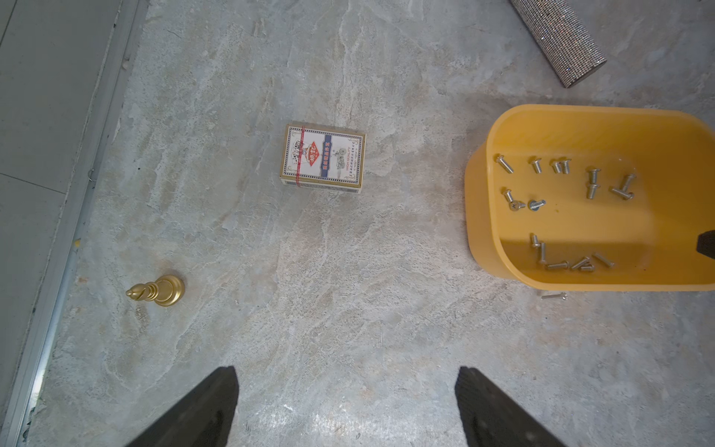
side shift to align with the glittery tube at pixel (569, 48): right 0.26 metres
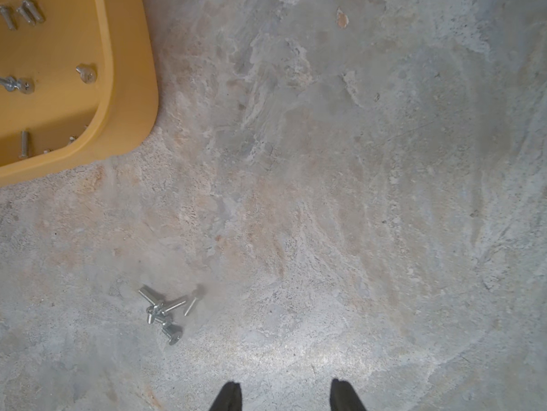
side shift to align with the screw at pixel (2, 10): left 0.24 metres
